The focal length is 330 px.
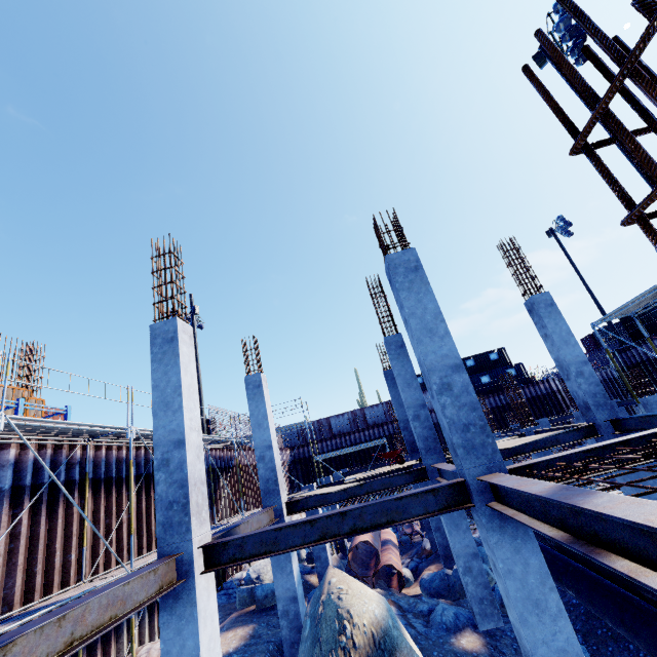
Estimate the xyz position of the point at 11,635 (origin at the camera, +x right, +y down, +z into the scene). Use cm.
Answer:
(-277, 269, 287)

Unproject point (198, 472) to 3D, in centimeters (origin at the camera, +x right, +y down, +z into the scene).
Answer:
(-234, 260, 593)

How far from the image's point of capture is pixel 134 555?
1134 centimetres

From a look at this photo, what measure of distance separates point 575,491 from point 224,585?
18.4 metres

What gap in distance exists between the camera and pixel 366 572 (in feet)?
43.2

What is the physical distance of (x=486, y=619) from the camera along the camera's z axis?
8.18m

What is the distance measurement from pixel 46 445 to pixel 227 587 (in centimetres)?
1135

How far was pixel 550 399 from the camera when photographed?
32.1 metres

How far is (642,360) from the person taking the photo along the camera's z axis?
22297 millimetres

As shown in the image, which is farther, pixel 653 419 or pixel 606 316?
pixel 606 316

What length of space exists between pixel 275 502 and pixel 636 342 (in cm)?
2607

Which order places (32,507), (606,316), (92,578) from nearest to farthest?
(32,507) → (92,578) → (606,316)

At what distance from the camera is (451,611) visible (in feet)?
31.1

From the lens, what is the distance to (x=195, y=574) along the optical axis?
16.6 feet

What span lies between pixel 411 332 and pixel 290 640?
350 inches

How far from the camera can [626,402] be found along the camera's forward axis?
21.7 metres

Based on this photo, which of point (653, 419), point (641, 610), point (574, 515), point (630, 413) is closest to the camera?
point (574, 515)

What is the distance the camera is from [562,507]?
2906 mm

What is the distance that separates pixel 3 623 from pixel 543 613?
10037mm

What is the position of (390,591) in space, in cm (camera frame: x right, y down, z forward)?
(243, 1030, 1284)

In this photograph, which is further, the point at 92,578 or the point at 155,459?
the point at 92,578

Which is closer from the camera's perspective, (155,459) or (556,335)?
(155,459)

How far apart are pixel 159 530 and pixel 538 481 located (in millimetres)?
5573
